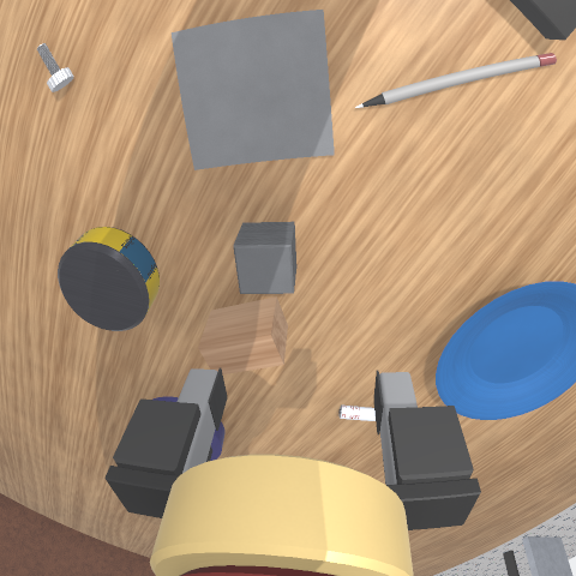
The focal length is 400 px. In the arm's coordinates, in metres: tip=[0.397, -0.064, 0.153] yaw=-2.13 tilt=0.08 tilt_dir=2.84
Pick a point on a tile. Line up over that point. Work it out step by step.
Tile: pixel (256, 89)
Spot straight below the gripper: (309, 220)
Gap right in the image ≈ -0.032 m
Gap up in the image ≈ 0.097 m
Image right, in the arm's axes = (cos(yaw), sin(yaw)) = (cos(-2.13), sin(-2.13)) = (-0.531, -0.848)
Image up, in the arm's axes = (-sin(yaw), cos(yaw)) = (0.848, -0.531)
Move = gap right × image right + gap up × image up = -0.032 × (-0.531, -0.848) + 0.097 × (0.848, -0.531) = (0.099, -0.024) m
Target = tip + move = (0.397, -0.064) + (0.099, -0.024) = (0.496, -0.088) m
Length of the move = √(0.099² + (-0.024)²) = 0.102 m
Lined up before moving (within 0.02 m)? 0.102 ≥ 0.02, so no
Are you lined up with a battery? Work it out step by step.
Battery: pixel (357, 413)
Spot straight below the gripper: (309, 220)
Gap right in the image ≈ 0.043 m
Gap up in the image ≈ -0.206 m
Image right, in the arm's axes = (cos(yaw), sin(yaw)) = (cos(-2.13), sin(-2.13)) = (-0.531, -0.848)
Image up, in the arm's axes = (-sin(yaw), cos(yaw)) = (0.848, -0.531)
Move = gap right × image right + gap up × image up = 0.043 × (-0.531, -0.848) + (-0.206) × (0.848, -0.531) = (-0.198, 0.073) m
Target = tip + move = (0.397, -0.064) + (-0.198, 0.073) = (0.199, 0.009) m
Length of the move = √((-0.198)² + 0.073²) = 0.211 m
Lined up (within 0.02 m)? 0.211 ≥ 0.02, so no
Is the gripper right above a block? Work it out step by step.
Block: pixel (265, 258)
Spot straight below the gripper: (309, 220)
Gap right in the image ≈ -0.028 m
Gap up in the image ≈ -0.009 m
Image right, in the arm's axes = (cos(yaw), sin(yaw)) = (cos(-2.13), sin(-2.13)) = (-0.531, -0.848)
Image up, in the arm's axes = (-sin(yaw), cos(yaw)) = (0.848, -0.531)
Move = gap right × image right + gap up × image up = -0.028 × (-0.531, -0.848) + (-0.009) × (0.848, -0.531) = (0.007, 0.029) m
Target = tip + move = (0.397, -0.064) + (0.007, 0.029) = (0.404, -0.035) m
Length of the move = √(0.007² + 0.029²) = 0.030 m
Lined up (within 0.02 m)? 0.030 ≥ 0.02, so no
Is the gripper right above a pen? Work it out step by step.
Pen: pixel (460, 78)
Spot straight below the gripper: (309, 220)
Gap right in the image ≈ 0.098 m
Gap up in the image ≈ 0.107 m
Image right, in the arm's axes = (cos(yaw), sin(yaw)) = (cos(-2.13), sin(-2.13)) = (-0.531, -0.848)
Image up, in the arm's axes = (-sin(yaw), cos(yaw)) = (0.848, -0.531)
Move = gap right × image right + gap up × image up = 0.098 × (-0.531, -0.848) + 0.107 × (0.848, -0.531) = (0.039, -0.140) m
Target = tip + move = (0.397, -0.064) + (0.039, -0.140) = (0.436, -0.204) m
Length of the move = √(0.039² + (-0.140)²) = 0.145 m
Lined up (within 0.02 m)? 0.145 ≥ 0.02, so no
